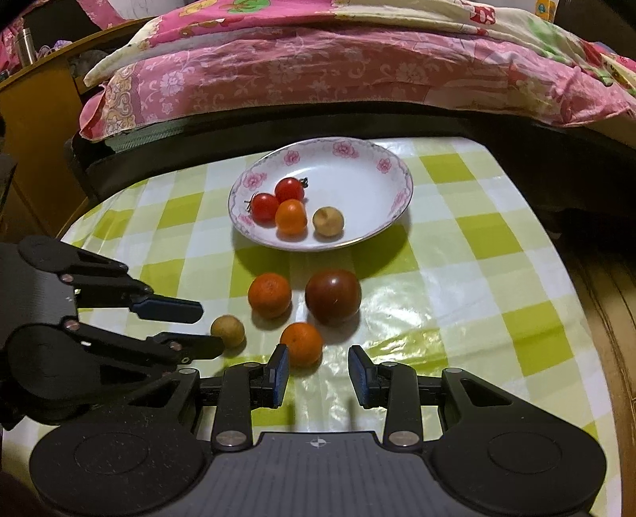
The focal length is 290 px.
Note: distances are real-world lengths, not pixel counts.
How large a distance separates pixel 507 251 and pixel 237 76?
37.6cm

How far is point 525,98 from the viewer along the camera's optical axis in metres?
0.28

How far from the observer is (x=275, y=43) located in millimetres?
290

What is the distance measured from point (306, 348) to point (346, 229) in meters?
0.12

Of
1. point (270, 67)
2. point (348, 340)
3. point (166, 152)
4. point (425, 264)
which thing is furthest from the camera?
point (166, 152)

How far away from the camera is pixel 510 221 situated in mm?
254

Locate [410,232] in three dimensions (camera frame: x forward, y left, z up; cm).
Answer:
(26.7, -8.5, 4.6)

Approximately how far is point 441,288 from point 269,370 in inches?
6.65

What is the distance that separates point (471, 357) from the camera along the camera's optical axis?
0.19 meters

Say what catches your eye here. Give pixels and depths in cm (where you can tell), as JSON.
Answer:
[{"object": "wooden cabinet", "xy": [35, 111]}, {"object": "pink quilt", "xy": [318, 67], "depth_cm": 30.0}, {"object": "dark tomato", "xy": [332, 295], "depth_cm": 19.9}]

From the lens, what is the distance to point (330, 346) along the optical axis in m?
0.21

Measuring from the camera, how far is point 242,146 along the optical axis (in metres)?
0.38

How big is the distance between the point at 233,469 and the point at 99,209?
1.718 ft

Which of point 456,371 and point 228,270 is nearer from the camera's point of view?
point 456,371

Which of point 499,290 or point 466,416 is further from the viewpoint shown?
point 499,290

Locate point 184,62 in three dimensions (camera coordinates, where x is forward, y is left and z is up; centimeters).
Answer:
(29.8, 19.0, 30.7)

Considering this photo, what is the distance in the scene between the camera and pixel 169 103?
326 mm

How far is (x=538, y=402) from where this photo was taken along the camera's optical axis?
15.5cm
